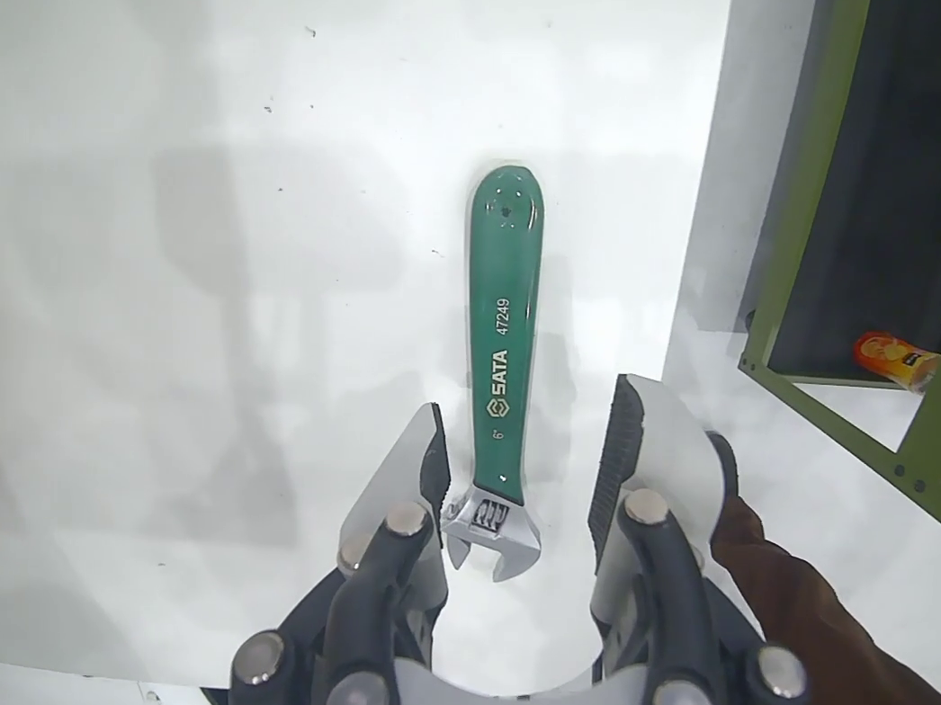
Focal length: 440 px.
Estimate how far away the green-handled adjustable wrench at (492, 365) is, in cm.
15.5
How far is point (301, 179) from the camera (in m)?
0.124
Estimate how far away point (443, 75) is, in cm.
11.3
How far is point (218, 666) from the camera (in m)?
0.226
